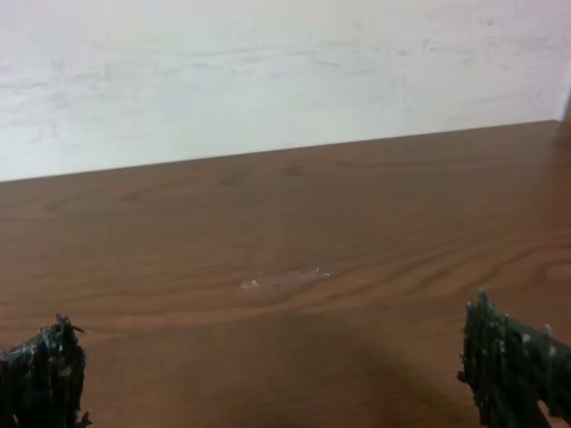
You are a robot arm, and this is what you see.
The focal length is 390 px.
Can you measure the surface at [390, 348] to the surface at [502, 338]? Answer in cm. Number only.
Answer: 23
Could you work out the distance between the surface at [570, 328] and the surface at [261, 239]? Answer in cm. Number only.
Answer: 27
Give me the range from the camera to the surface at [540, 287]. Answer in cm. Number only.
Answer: 34
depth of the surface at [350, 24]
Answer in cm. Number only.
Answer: 54
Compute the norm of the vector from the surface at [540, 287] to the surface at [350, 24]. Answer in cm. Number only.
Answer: 40
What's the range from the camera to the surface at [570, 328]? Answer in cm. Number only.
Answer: 30
